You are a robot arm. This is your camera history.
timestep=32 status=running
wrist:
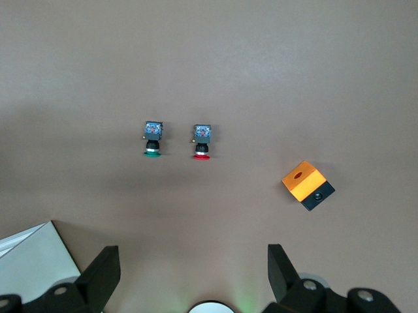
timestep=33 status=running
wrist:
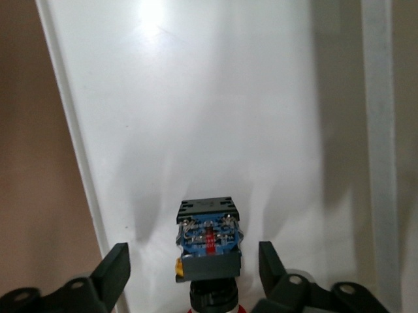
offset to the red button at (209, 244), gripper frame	1 centimeter to the right, 2 centimeters up, 3 centimeters back.
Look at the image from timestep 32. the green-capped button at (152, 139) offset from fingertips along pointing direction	40 centimeters.
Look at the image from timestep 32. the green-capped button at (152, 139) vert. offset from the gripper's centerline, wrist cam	5 centimeters up.
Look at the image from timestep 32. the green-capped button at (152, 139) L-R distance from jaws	11 centimeters to the left.
